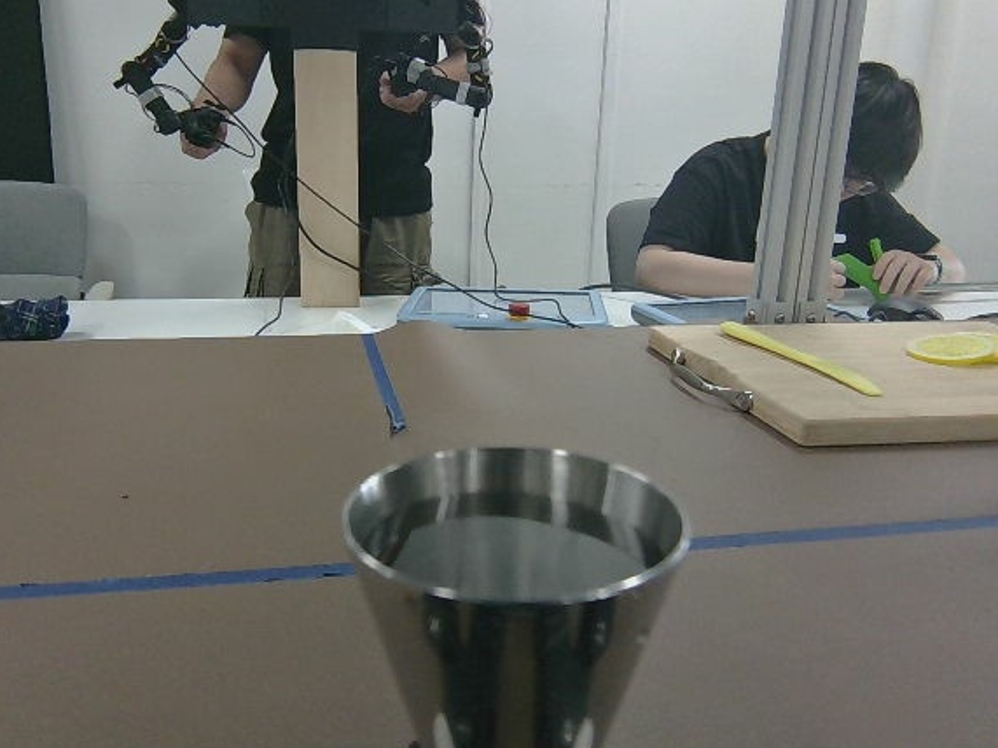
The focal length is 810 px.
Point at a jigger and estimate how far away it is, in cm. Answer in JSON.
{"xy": [514, 567], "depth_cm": 20.4}
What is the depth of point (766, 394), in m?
0.519
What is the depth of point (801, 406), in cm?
49.7
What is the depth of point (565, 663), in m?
0.153
